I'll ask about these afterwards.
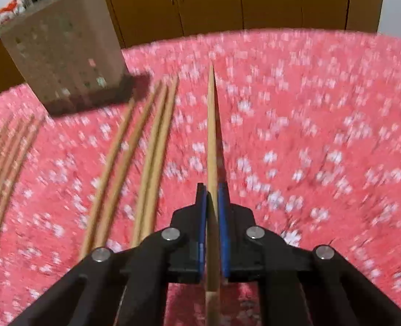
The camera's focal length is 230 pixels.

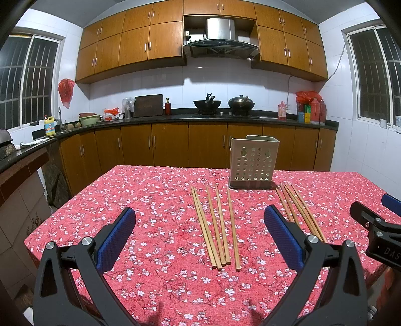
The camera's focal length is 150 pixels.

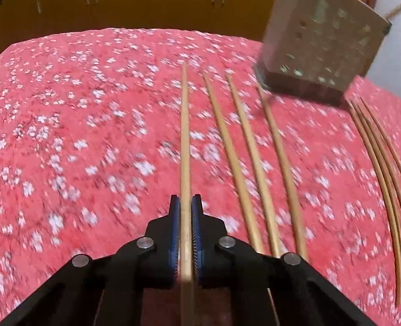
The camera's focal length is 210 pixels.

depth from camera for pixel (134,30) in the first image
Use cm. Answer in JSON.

{"answer_cm": 114.3}

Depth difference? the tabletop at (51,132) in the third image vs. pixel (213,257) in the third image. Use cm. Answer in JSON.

{"answer_cm": 7.3}

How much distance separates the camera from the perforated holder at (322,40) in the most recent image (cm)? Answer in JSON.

{"answer_cm": 16.2}

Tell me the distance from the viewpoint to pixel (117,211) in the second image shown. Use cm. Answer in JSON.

{"answer_cm": 31.0}

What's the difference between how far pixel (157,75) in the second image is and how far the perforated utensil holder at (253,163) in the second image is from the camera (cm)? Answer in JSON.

{"answer_cm": 141.5}

